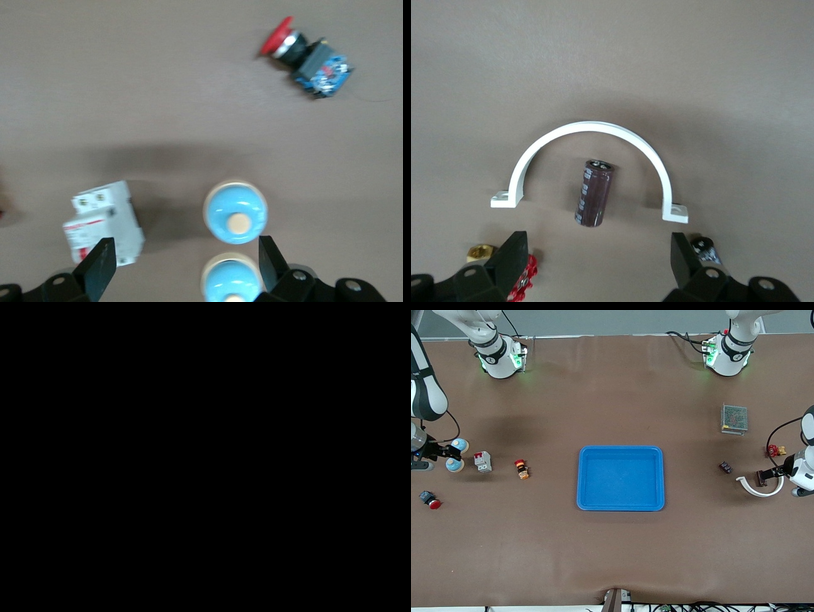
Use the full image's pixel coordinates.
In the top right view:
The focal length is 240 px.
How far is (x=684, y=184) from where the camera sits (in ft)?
0.847

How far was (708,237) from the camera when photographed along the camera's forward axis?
10.77 inches

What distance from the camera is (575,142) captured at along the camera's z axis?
0.814ft

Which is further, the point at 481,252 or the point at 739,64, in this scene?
the point at 481,252

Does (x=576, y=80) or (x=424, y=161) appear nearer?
(x=576, y=80)

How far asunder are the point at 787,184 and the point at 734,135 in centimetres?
8.1

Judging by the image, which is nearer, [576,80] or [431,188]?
[576,80]

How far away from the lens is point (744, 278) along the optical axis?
28.6 centimetres

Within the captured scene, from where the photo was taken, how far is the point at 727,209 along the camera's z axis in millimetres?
264

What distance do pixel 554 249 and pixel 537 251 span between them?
0.064 feet

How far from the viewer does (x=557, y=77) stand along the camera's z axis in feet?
0.762

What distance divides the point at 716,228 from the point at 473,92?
0.954 ft

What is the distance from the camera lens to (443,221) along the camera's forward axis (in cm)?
27.2

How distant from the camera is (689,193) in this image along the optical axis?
0.854 ft

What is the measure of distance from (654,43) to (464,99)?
0.191 m

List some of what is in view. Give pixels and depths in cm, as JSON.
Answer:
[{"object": "dark cylindrical capacitor", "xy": [594, 192], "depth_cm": 23.3}, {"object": "white clamp", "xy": [597, 126], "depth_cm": 22.5}]

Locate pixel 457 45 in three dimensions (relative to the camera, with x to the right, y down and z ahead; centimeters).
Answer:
(-14.6, -10.1, 22.6)

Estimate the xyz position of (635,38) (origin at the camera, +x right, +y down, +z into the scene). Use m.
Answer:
(0.019, -0.106, 0.223)
